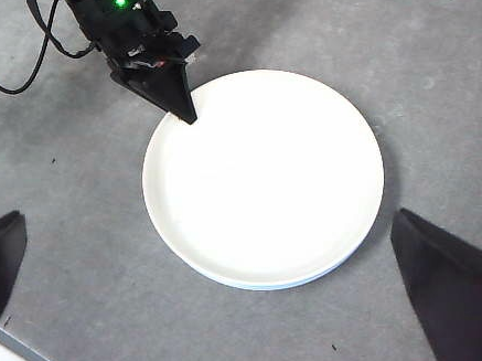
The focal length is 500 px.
**Sideways adjustment for the white plate at (x=266, y=174)?**
Right by 53 millimetres.

**What left/right and up/down correction puts the blue plate at (x=289, y=282) dead ahead of the jaws?**
Right by 62 millimetres / down by 193 millimetres.

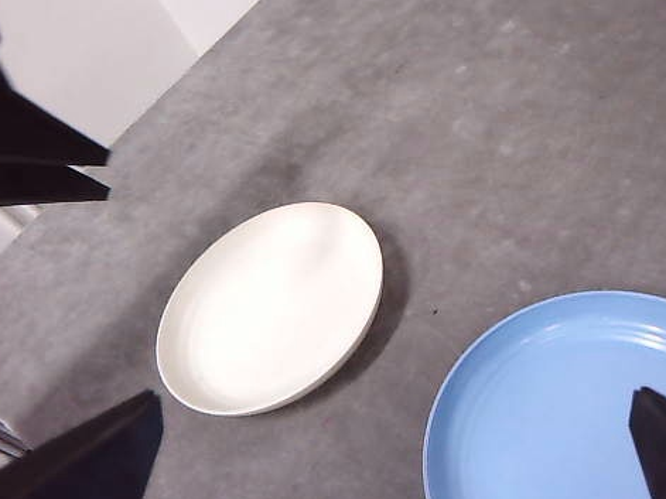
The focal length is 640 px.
**Sideways adjustment for the blue plate at (x=618, y=444)?**
Right by 125 millimetres.

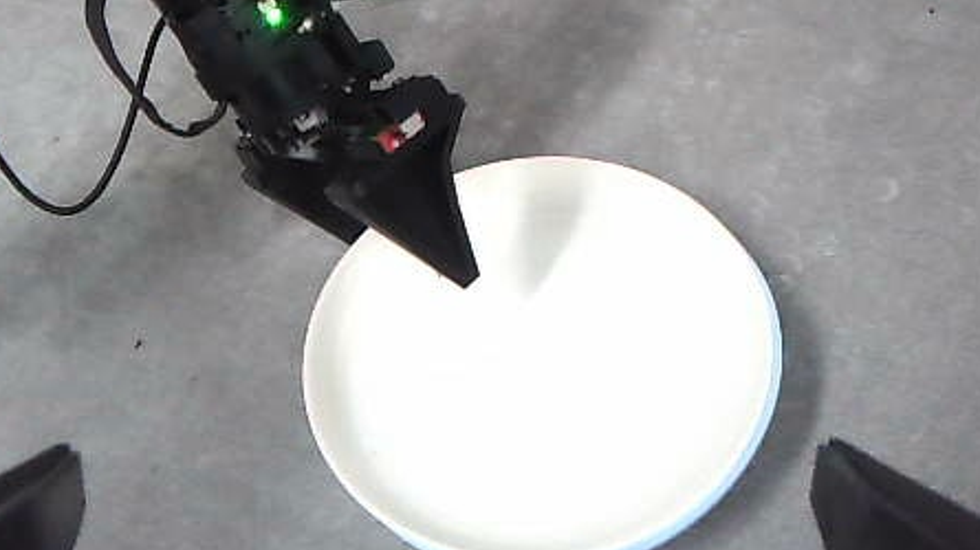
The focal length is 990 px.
**Sideways adjustment for the white plate at (x=562, y=375)?**
Right by 52 millimetres.

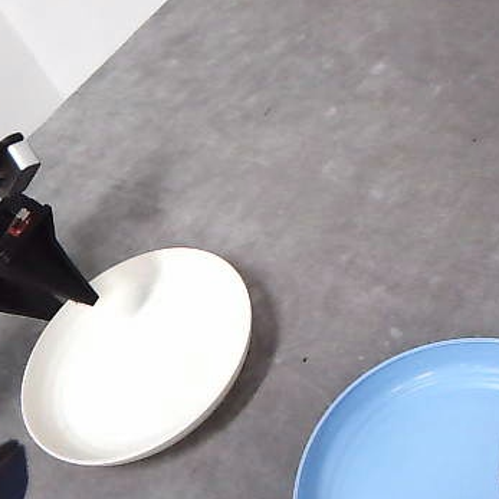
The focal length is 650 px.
**Sideways adjustment for the blue plate at (x=491, y=495)?**
Right by 125 millimetres.

